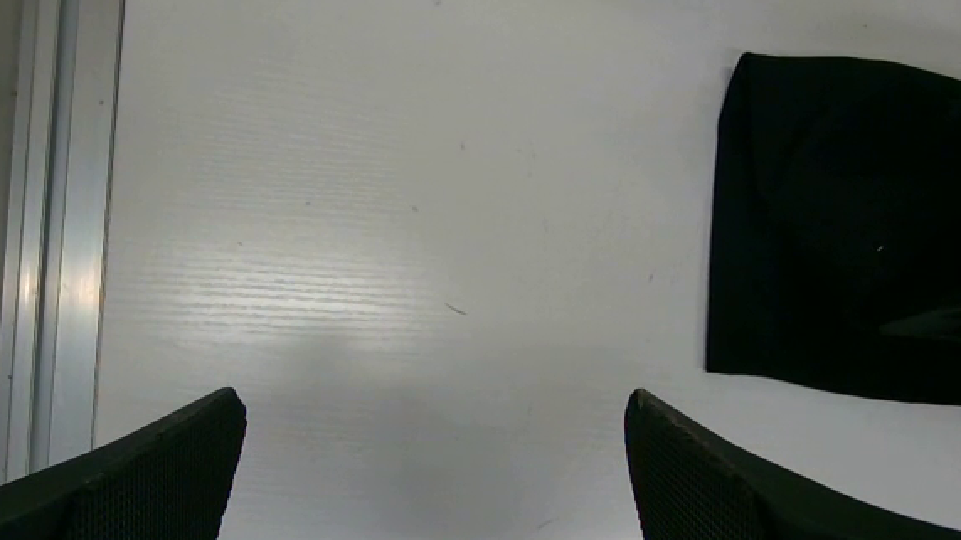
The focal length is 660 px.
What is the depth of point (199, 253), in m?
0.328
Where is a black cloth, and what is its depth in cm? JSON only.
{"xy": [854, 239], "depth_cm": 40.0}
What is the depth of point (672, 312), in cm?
37.9
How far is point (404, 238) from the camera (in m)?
0.349
